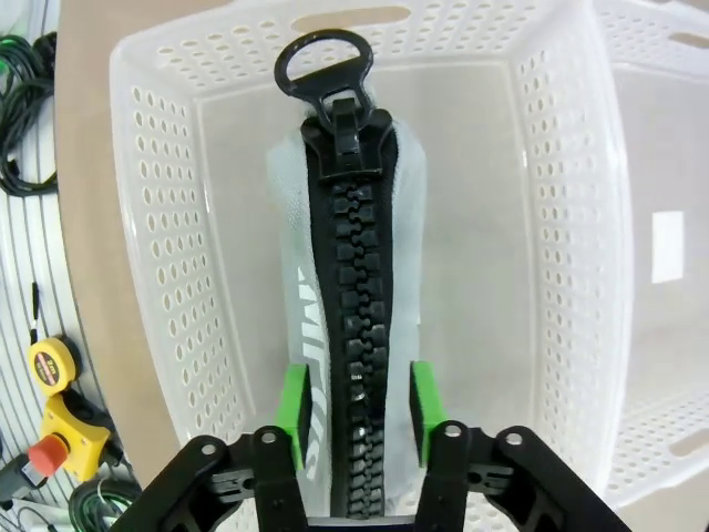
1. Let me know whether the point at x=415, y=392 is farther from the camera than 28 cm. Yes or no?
no
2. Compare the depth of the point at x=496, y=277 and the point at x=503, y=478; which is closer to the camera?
point at x=503, y=478
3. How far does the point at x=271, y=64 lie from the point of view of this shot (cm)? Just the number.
18.6
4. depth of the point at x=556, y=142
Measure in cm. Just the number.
18.7
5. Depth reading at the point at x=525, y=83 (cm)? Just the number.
19.8
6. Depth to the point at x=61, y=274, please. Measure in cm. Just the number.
36.2
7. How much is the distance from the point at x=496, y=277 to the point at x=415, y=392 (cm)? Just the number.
12.5
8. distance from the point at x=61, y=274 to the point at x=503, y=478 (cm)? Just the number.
45.5
